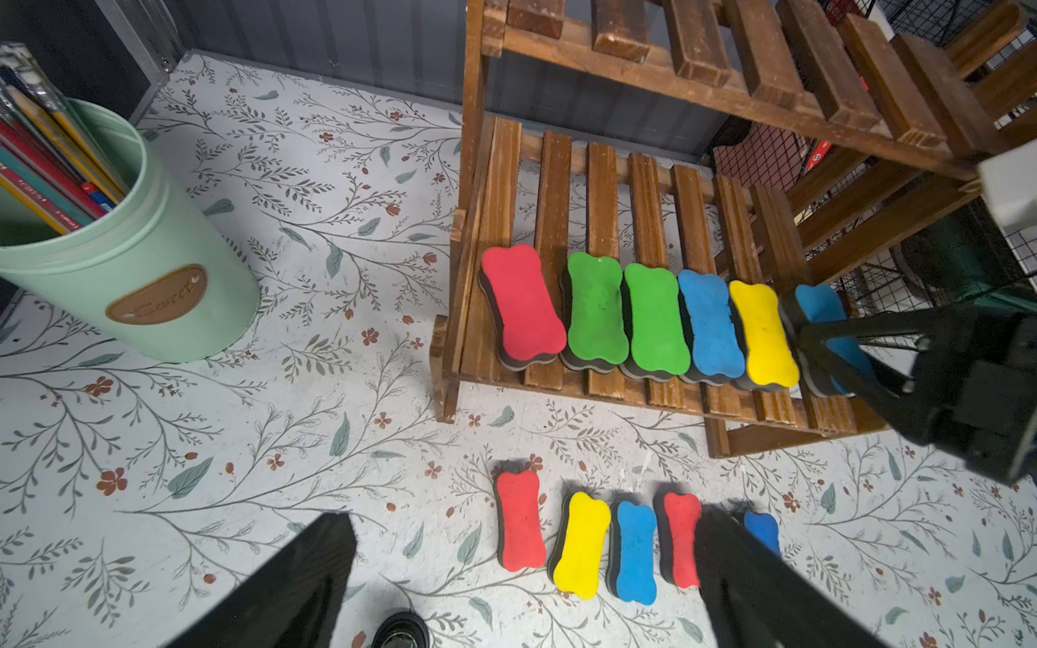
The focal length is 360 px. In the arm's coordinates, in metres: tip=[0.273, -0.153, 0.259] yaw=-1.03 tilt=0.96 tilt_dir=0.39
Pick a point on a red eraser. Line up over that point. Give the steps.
Red eraser: pixel (524, 552)
Going straight down, the gripper lands at: (459, 525)
Offset right in the image ≈ 0.052 m
Offset up in the image ≈ -0.018 m
Image right, in the arm's axes = (cos(yaw), sin(yaw)) = (cos(-1.03), sin(-1.03)) = (0.515, -0.857)
Image up, in the arm's axes = (-sin(yaw), cos(yaw)) = (0.857, 0.515)
Move = offset right · image right + offset up · image up = 0.052 · (0.515, -0.857) + (-0.018) · (0.857, 0.515) = (0.011, -0.054) m
Goal = tip + move = (0.273, -0.153) + (0.011, -0.054) = (0.284, -0.207) m
Distance to move = √(0.011² + (-0.054)²) = 0.055 m
Lined up before moving (within 0.02 m)? 0.055 ≥ 0.02, so no
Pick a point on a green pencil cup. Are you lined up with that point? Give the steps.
Green pencil cup: pixel (146, 273)
Going straight down, the gripper lands at: (459, 525)
Offset right in the image ≈ -0.215 m
Offset up in the image ≈ 0.134 m
Image right, in the arm's axes = (cos(yaw), sin(yaw)) = (cos(-1.03), sin(-1.03)) = (0.515, -0.857)
Image up, in the arm's axes = (-sin(yaw), cos(yaw)) = (0.857, 0.515)
Move = offset right · image right + offset up · image up = -0.215 · (0.515, -0.857) + 0.134 · (0.857, 0.515) = (0.004, 0.253) m
Goal = tip + move = (0.273, -0.153) + (0.004, 0.253) = (0.277, 0.100) m
Distance to move = √(0.004² + 0.253²) = 0.253 m
Lined up (within 0.02 m)? 0.253 ≥ 0.02, so no
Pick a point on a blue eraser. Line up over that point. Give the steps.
Blue eraser: pixel (635, 581)
Going straight down, the gripper lands at: (459, 525)
Offset right in the image ≈ 0.148 m
Offset up in the image ≈ -0.040 m
Image right, in the arm's axes = (cos(yaw), sin(yaw)) = (cos(-1.03), sin(-1.03)) = (0.515, -0.857)
Image up, in the arm's axes = (-sin(yaw), cos(yaw)) = (0.857, 0.515)
Move = offset right · image right + offset up · image up = 0.148 · (0.515, -0.857) + (-0.040) · (0.857, 0.515) = (0.042, -0.147) m
Goal = tip + move = (0.273, -0.153) + (0.042, -0.147) = (0.315, -0.300) m
Distance to move = √(0.042² + (-0.147)²) = 0.153 m
Lined up before moving (within 0.02 m)? 0.153 ≥ 0.02, so no
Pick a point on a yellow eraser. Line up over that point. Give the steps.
Yellow eraser: pixel (574, 576)
Going straight down, the gripper lands at: (459, 525)
Offset right in the image ≈ 0.094 m
Offset up in the image ≈ -0.036 m
Image right, in the arm's axes = (cos(yaw), sin(yaw)) = (cos(-1.03), sin(-1.03)) = (0.515, -0.857)
Image up, in the arm's axes = (-sin(yaw), cos(yaw)) = (0.857, 0.515)
Move = offset right · image right + offset up · image up = 0.094 · (0.515, -0.857) + (-0.036) · (0.857, 0.515) = (0.018, -0.099) m
Goal = tip + move = (0.273, -0.153) + (0.018, -0.099) = (0.291, -0.252) m
Distance to move = √(0.018² + (-0.099)²) = 0.101 m
Lined up before moving (within 0.02 m)? 0.101 ≥ 0.02, so no
